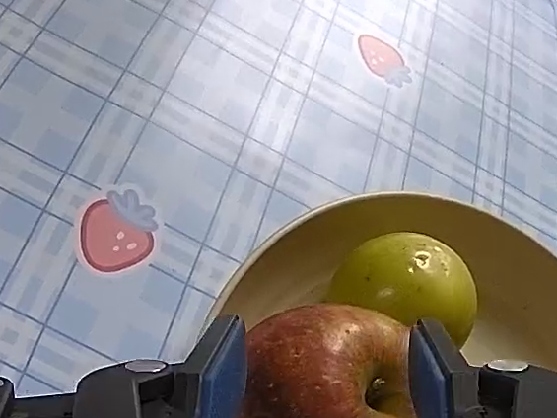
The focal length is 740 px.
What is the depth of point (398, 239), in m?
0.225
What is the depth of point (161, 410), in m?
0.100
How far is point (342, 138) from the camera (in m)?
0.292
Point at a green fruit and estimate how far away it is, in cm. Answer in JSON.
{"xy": [403, 276], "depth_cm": 21.4}
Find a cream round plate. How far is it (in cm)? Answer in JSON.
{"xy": [540, 312], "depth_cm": 27.1}
